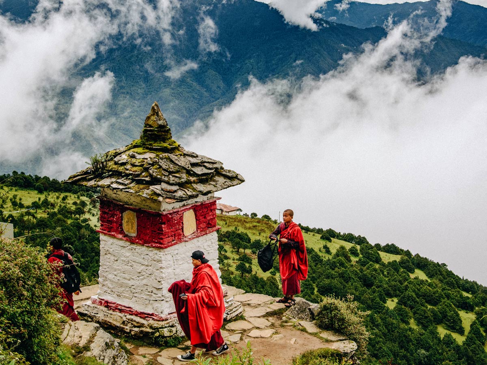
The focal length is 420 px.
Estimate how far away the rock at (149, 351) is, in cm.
720.3
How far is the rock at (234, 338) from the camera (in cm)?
780.1
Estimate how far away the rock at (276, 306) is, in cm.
928.1
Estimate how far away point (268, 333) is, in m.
8.086
